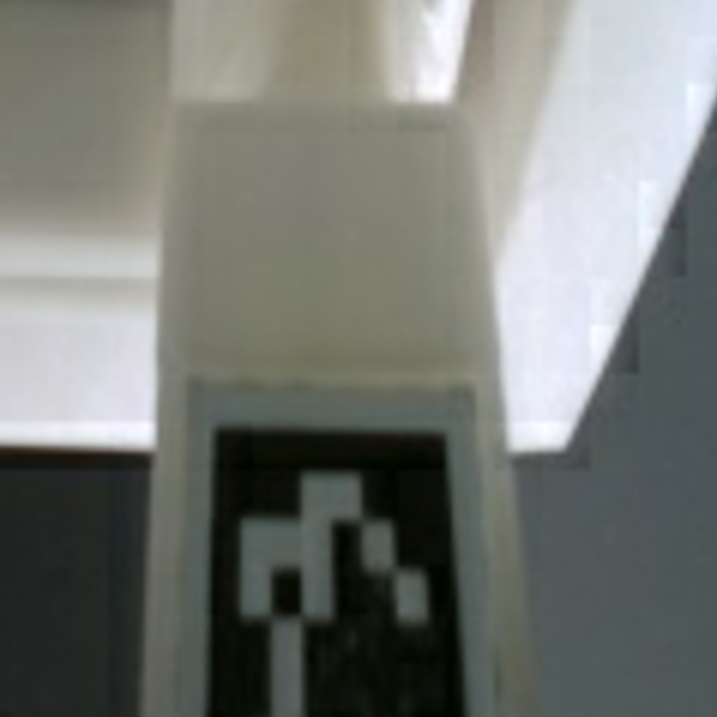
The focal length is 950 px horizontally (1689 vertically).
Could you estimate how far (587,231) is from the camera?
0.436 feet

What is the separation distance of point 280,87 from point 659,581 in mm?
167

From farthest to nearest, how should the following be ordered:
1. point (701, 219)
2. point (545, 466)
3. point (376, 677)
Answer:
1. point (545, 466)
2. point (701, 219)
3. point (376, 677)

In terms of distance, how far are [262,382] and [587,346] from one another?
0.232 feet

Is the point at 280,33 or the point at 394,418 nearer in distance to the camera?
the point at 394,418

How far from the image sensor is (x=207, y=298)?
0.302 feet

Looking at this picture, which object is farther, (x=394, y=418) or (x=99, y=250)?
(x=99, y=250)

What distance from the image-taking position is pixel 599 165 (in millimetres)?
127

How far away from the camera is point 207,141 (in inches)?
3.86

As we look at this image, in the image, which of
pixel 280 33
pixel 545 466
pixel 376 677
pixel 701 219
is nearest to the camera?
pixel 376 677

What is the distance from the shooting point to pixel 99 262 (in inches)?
5.10

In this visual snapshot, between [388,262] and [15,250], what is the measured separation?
0.060 meters

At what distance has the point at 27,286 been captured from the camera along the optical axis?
0.422 feet

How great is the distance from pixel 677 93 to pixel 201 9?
59 mm

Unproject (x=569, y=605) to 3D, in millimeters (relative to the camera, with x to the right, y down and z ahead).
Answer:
(54, 35, 252)

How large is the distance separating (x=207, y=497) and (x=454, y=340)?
26 mm

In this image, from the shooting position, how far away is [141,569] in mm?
224

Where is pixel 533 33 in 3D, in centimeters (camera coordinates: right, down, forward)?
(2.2, -2.3, 12.2)

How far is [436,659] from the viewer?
72 mm

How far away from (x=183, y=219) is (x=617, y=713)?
0.730 feet

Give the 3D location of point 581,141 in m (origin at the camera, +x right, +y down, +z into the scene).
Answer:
(0.028, -0.016, 0.125)

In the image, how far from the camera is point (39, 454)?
7.81 inches

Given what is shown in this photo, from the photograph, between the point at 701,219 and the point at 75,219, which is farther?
the point at 701,219
